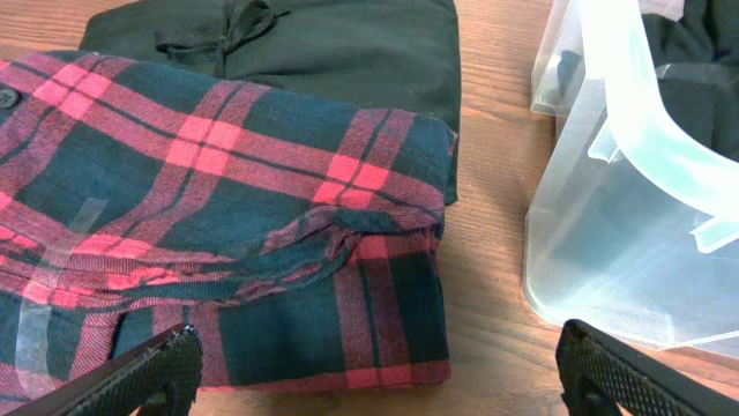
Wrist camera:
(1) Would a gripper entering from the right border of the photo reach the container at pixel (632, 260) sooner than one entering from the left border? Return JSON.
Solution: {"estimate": "yes"}
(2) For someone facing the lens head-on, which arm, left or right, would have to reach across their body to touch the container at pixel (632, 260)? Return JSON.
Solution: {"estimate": "right"}
